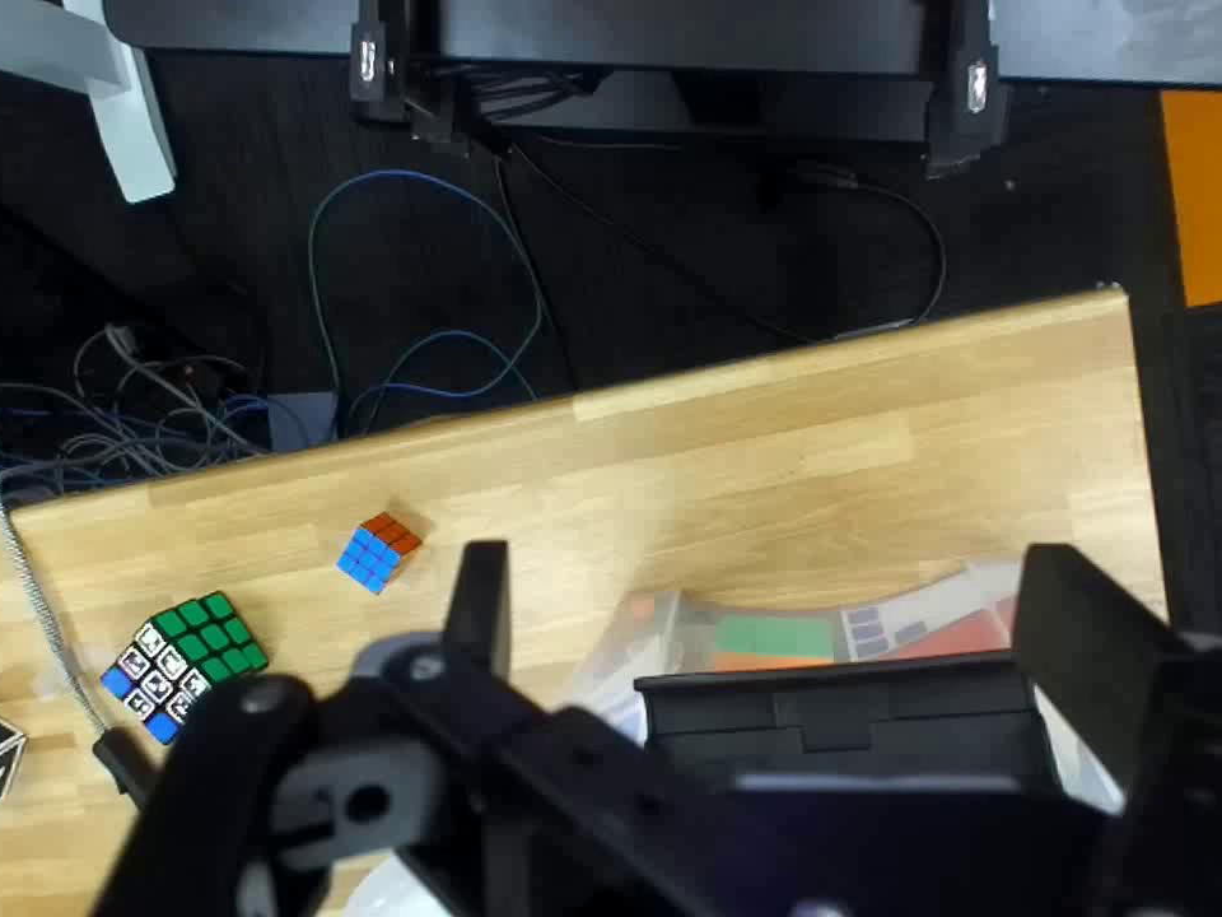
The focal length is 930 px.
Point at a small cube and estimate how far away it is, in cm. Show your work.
Location: (377, 554)
Endpoints: (354, 580), (400, 521)
Apparent size = sqrt((400 - 354)^2 + (580 - 521)^2) = 75 px
Physical size ≈ 4.1 cm
Distance from the camera = focal length * physical size / apparent size = 930 * 4.1 / 75 = 50.8 cm
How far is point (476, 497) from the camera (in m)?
0.523
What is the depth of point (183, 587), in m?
0.570
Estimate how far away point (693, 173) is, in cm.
123.6
